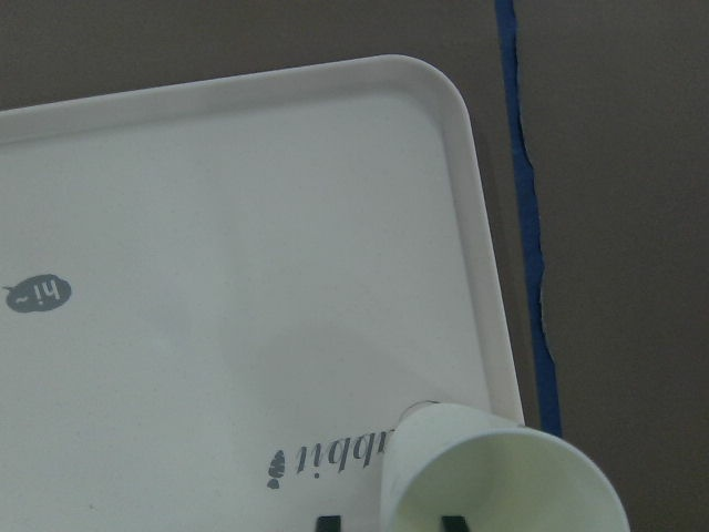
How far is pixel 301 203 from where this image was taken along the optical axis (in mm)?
239

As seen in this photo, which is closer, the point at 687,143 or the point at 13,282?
the point at 13,282

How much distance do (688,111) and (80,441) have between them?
0.327 m

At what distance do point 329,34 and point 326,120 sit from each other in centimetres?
4.2

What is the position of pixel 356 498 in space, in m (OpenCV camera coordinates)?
(0.001, 0.104, 0.233)

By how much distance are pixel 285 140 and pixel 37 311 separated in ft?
0.445

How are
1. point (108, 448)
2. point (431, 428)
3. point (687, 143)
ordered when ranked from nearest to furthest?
1. point (431, 428)
2. point (108, 448)
3. point (687, 143)

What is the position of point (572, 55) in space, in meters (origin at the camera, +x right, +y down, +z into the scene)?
(0.106, -0.104, 0.252)

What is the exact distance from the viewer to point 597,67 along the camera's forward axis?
25.2 cm

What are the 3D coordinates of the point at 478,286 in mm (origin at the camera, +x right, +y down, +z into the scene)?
(57, 8, 240)

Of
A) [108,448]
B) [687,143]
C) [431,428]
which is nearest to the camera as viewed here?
[431,428]

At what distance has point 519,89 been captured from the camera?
0.817ft

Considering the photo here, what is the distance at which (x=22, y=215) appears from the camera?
0.759 ft

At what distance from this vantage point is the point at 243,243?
23.7 cm

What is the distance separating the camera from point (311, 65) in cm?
23.6

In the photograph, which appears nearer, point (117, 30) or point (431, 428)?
point (431, 428)

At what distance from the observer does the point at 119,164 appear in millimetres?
235

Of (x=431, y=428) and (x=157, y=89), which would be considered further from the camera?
(x=157, y=89)

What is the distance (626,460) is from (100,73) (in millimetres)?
306

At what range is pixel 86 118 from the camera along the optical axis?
0.232m

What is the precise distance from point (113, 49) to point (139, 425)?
6.80 inches

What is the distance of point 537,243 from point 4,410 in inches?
10.00

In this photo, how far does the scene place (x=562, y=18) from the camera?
252 millimetres
